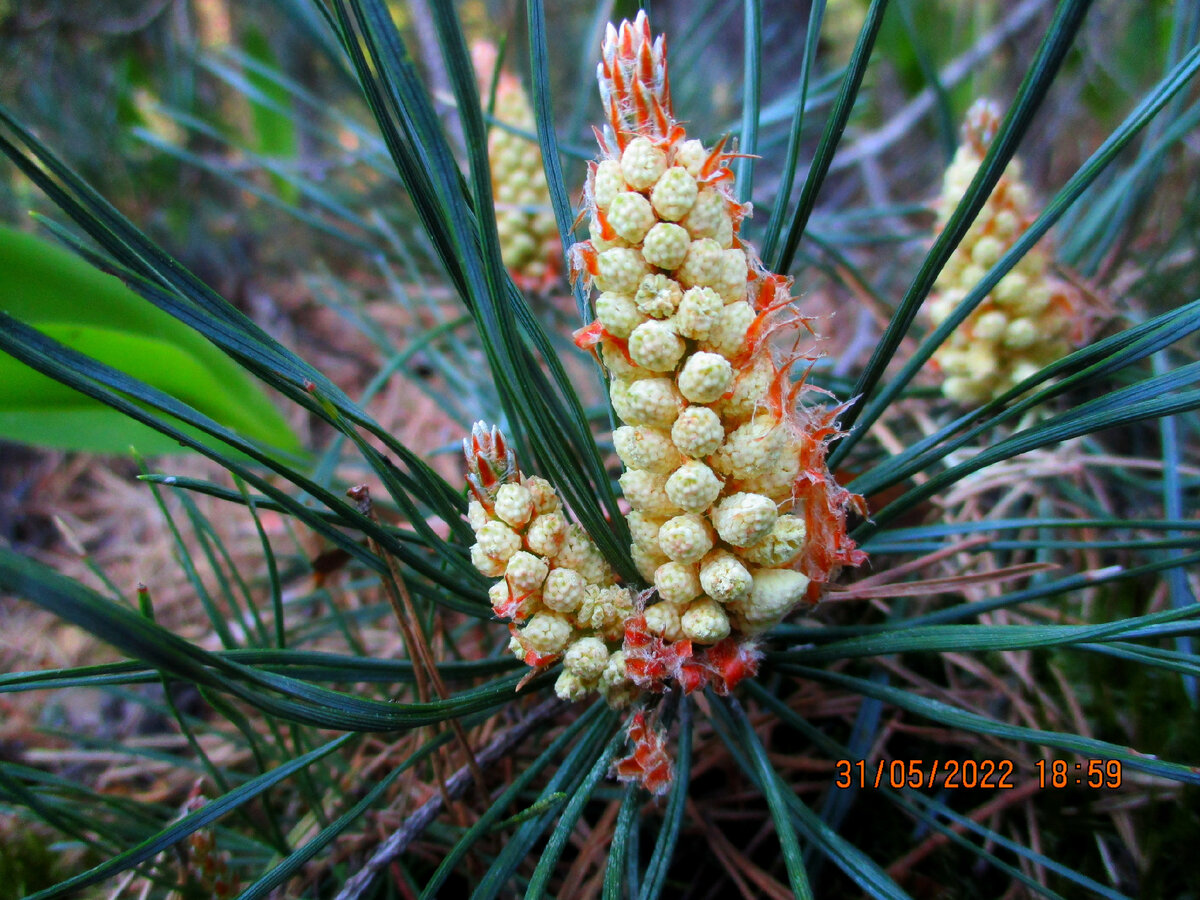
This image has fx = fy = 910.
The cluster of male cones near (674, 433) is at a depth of 2.6 in.
